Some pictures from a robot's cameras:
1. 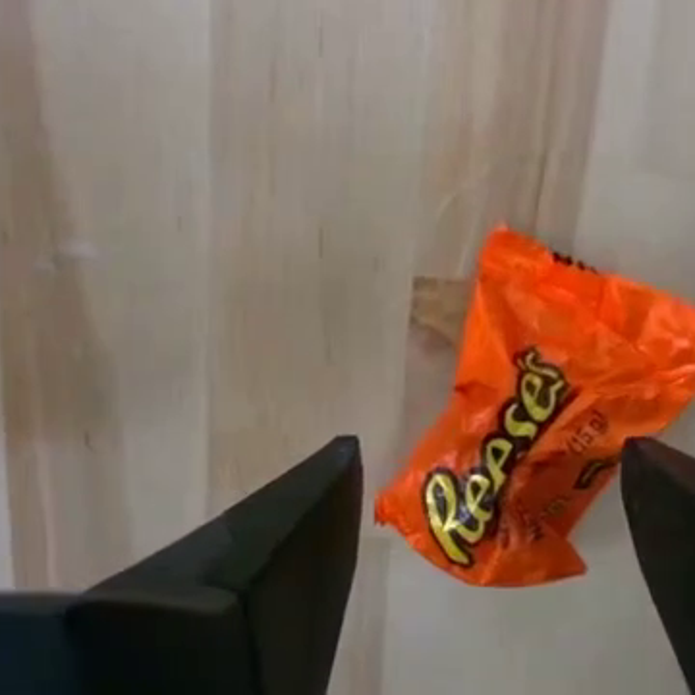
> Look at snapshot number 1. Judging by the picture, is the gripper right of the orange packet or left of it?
left
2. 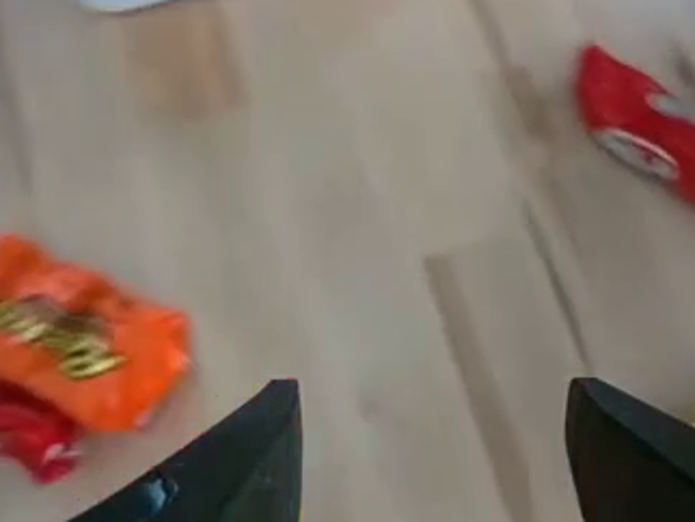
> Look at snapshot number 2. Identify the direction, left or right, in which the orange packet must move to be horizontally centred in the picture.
right
